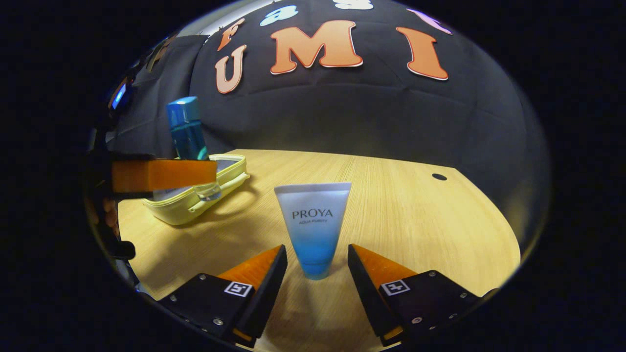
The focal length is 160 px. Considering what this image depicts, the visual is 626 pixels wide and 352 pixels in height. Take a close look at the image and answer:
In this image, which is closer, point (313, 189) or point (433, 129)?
point (313, 189)

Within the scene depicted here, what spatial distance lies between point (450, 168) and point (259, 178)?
69.3 centimetres

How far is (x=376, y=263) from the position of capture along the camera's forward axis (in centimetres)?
10.3

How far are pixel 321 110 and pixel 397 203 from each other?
0.434 m

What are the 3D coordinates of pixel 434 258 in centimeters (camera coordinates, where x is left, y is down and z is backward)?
(-17.1, 12.7, -14.8)

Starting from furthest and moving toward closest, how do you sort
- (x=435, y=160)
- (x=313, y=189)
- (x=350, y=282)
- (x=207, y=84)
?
(x=207, y=84) > (x=435, y=160) > (x=350, y=282) > (x=313, y=189)

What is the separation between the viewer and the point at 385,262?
102mm

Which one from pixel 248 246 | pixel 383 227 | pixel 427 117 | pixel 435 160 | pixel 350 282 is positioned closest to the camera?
pixel 350 282

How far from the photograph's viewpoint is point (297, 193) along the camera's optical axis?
0.333 feet

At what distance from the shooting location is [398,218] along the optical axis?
244 millimetres

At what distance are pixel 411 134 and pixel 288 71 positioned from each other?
51.8 cm

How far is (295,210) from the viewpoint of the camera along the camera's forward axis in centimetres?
10.5

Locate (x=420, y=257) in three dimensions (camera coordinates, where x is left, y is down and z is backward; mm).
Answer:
(-148, 123, -157)

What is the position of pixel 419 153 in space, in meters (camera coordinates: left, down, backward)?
(-0.386, -0.112, -0.480)

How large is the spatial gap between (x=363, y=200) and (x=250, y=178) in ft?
1.040

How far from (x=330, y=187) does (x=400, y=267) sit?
9.1 cm

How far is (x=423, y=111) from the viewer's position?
0.381m

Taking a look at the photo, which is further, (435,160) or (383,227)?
(435,160)

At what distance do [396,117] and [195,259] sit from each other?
25.66 inches

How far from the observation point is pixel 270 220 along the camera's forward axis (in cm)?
25.9

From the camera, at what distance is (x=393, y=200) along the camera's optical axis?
29.9 cm

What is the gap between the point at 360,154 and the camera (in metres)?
0.575

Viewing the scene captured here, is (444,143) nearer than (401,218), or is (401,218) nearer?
(401,218)
